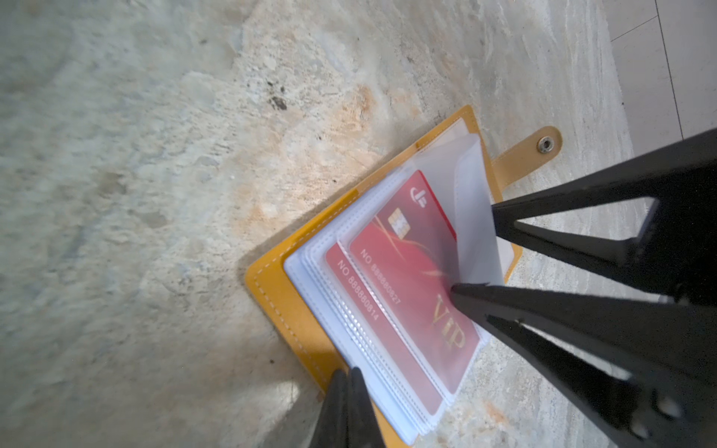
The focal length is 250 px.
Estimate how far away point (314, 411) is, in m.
0.095
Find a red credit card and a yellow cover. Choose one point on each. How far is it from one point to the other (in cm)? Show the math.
Red credit card: pixel (404, 249), depth ≈ 10.7 cm
Yellow cover: pixel (270, 285), depth ≈ 8.7 cm
Difference across the image ≈ 5.3 cm
Depth difference = 10.7 − 8.7 = 2.0 cm
Total distance = √(difference across the image² + depth difference²) = √(5.3² + 2.0²) = 5.7 cm
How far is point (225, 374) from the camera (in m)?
0.081
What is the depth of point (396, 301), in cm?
10.2
